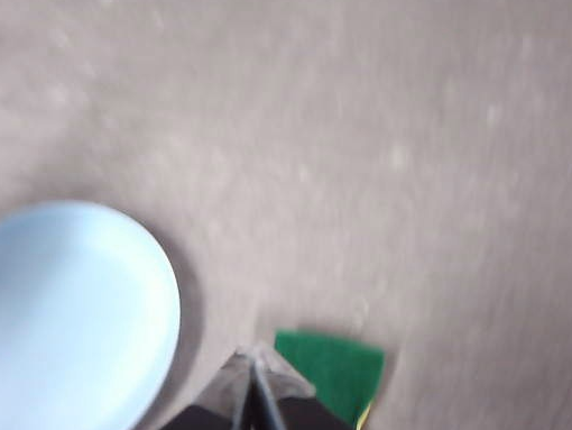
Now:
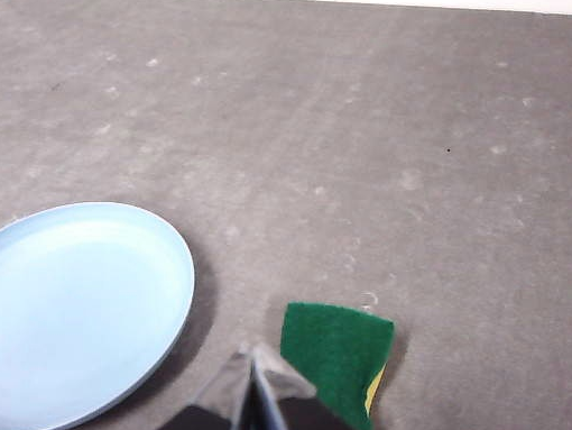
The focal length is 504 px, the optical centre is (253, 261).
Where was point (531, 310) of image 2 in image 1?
[522, 313]
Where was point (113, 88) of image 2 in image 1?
[65, 35]
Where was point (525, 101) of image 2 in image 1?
[525, 42]
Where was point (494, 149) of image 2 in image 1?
[489, 110]
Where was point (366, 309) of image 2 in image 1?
[356, 319]
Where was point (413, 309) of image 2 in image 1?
[404, 315]
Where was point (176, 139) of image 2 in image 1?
[142, 107]
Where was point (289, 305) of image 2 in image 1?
[279, 332]
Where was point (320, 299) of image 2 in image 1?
[309, 306]
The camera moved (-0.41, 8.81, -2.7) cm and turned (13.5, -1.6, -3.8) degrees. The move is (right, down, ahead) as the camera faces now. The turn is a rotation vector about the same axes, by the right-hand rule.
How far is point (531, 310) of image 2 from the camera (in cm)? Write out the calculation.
Match in image 1: (522, 313)
Lens distortion: small
Corrected for the turn = (522, 313) rotated by (-13.5, 1.6, 3.8) degrees = (549, 460)
Shift in y = 460 - 310 = 150 px
Pixels from centre = 460 - 261 = 199 px
Depth = (focal length · move down - pixels from centre · move ahead) / shift = (504 · 8.81 - 199 · (-2.7)) / 150 = (4440.24 - (-537.3)) / 150 = 4977.54 / 150 = 33.2 cm
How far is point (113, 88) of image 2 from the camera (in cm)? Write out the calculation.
Match in image 1: (65, 35)
Lens distortion: small
Corrected for the turn = (65, 35) rotated by (-13.5, 1.6, 3.8) degrees = (104, 157)
Shift in y = 157 - 88 = 69 px
Pixels from centre = 157 - 261 = -104 px
Depth = (focal length · move down - pixels from centre · move ahead) / shift = (504 · 8.81 - (-104) · (-2.7)) / 69 = (4440.24 - 280.8) / 69 = 4159.44 / 69 = 60.3 cm
